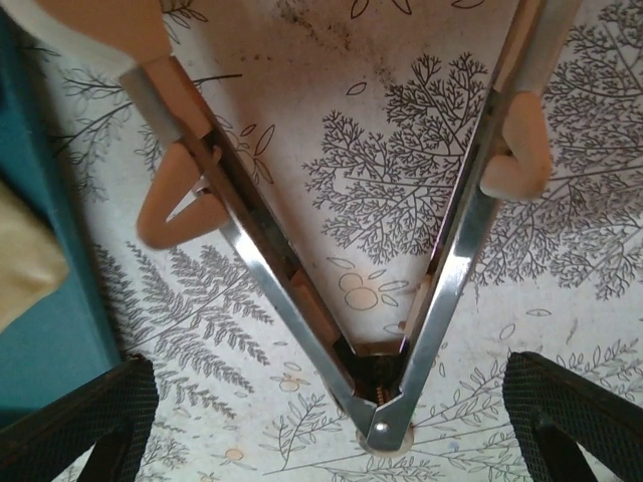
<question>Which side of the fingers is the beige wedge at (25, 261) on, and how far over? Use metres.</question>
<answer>Roughly 0.096 m to the left for the beige wedge at (25, 261).</answer>
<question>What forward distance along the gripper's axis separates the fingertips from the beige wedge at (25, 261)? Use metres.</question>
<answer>Approximately 0.036 m.</answer>
